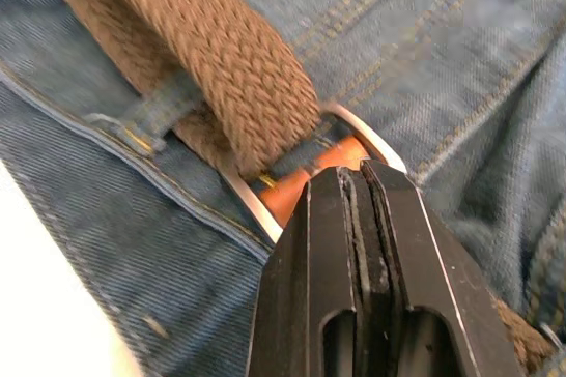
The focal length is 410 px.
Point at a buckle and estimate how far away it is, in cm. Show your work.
Pixel: (346, 152)
Edges: (248, 208), (374, 132)
Apparent span = √((374 − 248)² + (208 − 132)²) = 147 px
Actual span ≈ 4.0 cm
Distance from the camera = focal length × actual span ÷ apparent span = 410 × 4.0 ÷ 147 = 11.2 cm
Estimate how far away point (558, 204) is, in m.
0.115
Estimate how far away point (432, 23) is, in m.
0.157
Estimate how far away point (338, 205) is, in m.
0.070
